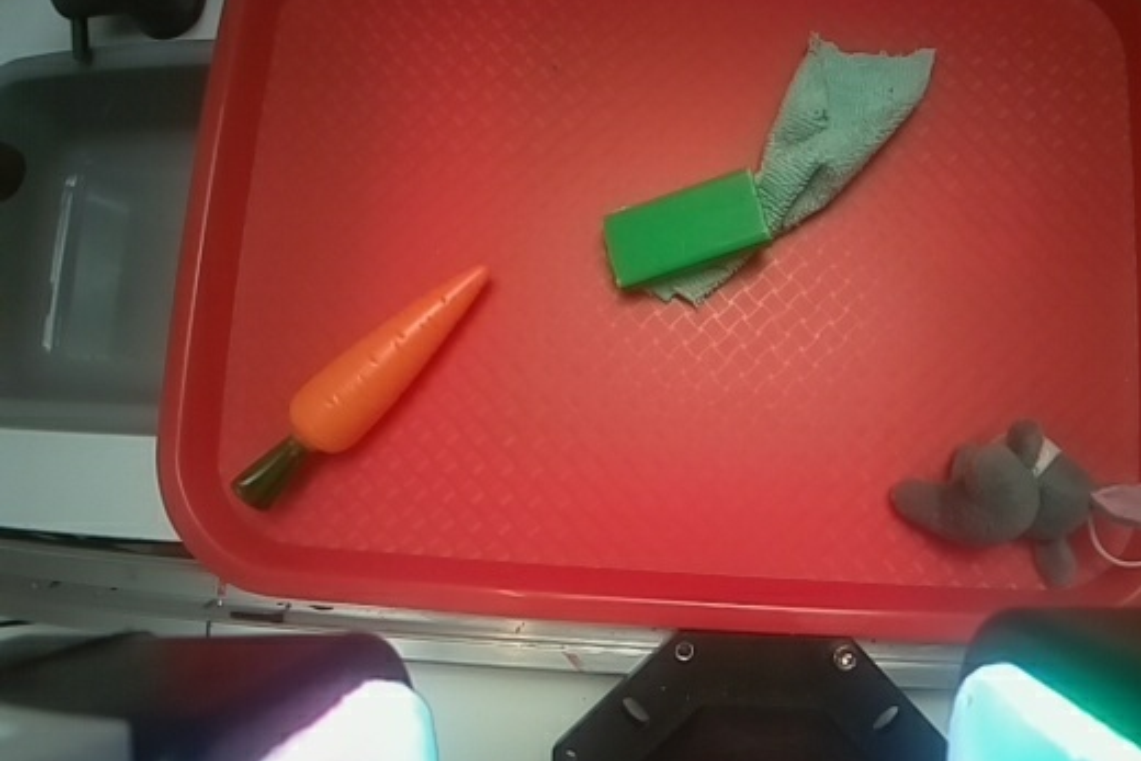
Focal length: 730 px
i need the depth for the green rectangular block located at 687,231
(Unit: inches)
11.3

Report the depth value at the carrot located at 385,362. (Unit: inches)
11.2

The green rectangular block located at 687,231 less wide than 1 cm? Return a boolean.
false

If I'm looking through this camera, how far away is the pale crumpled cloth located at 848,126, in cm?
29.8

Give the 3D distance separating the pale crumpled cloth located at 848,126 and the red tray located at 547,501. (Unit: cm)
19.9

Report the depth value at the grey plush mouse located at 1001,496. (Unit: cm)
27.2

